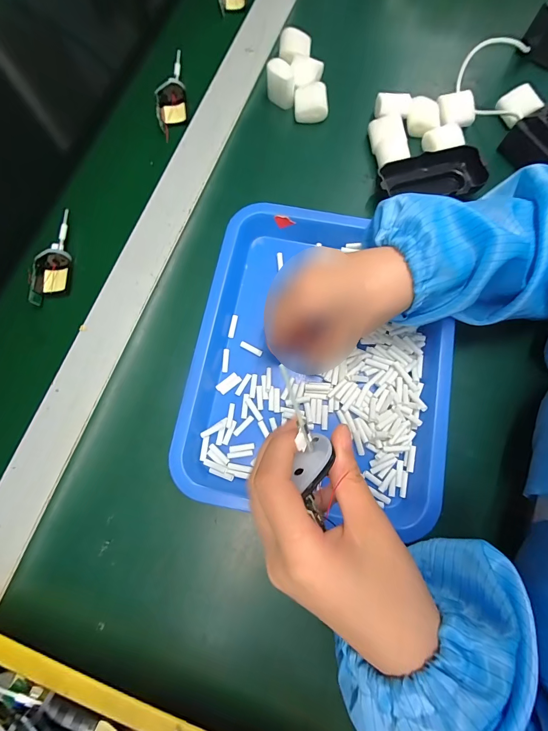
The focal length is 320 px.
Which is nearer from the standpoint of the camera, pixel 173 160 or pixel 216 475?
pixel 216 475

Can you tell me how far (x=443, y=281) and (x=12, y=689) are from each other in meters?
0.414

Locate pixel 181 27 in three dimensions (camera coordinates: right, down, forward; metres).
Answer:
(-0.132, -0.484, 0.464)

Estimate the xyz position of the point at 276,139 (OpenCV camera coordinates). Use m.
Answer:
(0.003, -0.270, 0.388)

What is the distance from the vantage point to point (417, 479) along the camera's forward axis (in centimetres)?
27.5

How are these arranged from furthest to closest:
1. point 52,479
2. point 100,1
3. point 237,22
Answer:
point 100,1, point 237,22, point 52,479

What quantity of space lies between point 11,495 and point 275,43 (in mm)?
582

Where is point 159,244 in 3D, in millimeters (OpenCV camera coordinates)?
(-122, -128, 344)

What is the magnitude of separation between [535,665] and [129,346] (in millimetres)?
354

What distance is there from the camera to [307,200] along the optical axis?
1.252 ft

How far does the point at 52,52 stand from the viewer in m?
0.887

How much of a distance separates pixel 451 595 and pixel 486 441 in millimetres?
157

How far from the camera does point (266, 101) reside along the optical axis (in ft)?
1.258

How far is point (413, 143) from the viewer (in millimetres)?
377

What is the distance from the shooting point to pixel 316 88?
0.366 m

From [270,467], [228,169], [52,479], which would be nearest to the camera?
[270,467]

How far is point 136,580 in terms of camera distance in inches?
10.71

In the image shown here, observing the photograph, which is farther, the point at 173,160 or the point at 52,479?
the point at 173,160

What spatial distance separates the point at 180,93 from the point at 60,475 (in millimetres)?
444

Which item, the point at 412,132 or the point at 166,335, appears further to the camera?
the point at 412,132

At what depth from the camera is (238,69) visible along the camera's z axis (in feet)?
1.346

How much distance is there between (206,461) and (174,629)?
0.132m

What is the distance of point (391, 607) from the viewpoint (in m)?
0.143
